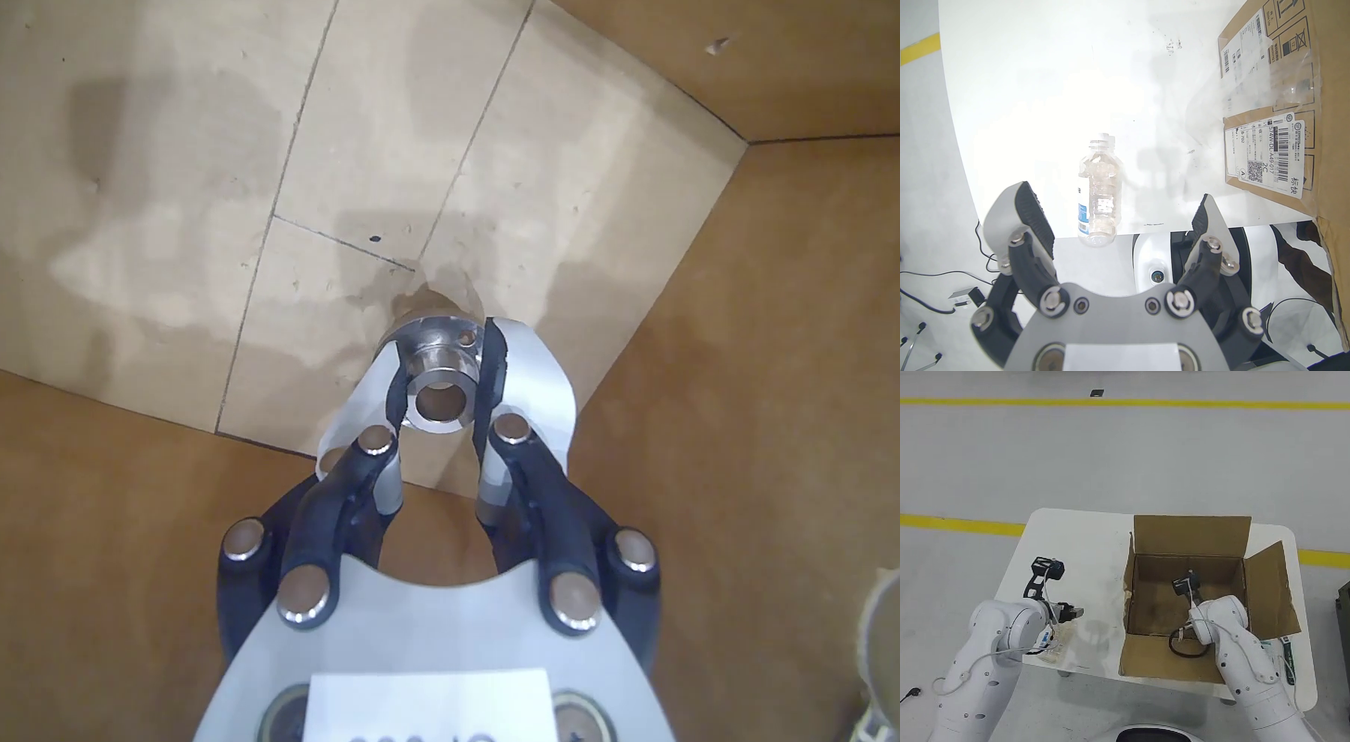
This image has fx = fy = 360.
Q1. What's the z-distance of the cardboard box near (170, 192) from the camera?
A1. About 131 mm.

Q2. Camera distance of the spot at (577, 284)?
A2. About 168 mm.

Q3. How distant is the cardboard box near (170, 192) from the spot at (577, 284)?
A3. About 176 mm.

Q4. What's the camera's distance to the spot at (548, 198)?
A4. About 149 mm.

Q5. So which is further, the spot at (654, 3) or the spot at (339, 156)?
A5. The spot at (339, 156).

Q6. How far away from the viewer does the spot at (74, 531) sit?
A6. About 119 mm.

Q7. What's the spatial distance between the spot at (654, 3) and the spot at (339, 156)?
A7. About 114 mm.

